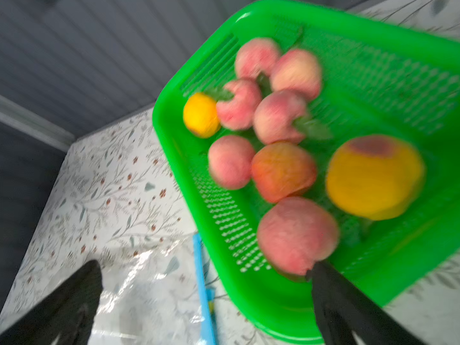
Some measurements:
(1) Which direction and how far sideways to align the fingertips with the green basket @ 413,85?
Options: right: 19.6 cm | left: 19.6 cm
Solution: right: 19.6 cm
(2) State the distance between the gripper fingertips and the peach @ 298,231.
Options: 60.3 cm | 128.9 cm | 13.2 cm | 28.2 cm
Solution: 13.2 cm
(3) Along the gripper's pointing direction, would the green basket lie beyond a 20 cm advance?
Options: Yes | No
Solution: No
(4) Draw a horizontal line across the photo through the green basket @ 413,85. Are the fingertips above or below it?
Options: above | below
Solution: below
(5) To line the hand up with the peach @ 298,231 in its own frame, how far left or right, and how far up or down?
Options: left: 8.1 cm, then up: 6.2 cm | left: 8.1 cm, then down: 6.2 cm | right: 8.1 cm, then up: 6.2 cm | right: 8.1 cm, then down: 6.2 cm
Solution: right: 8.1 cm, then down: 6.2 cm
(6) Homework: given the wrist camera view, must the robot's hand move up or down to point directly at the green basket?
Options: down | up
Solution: up
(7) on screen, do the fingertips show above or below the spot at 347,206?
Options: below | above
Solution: below
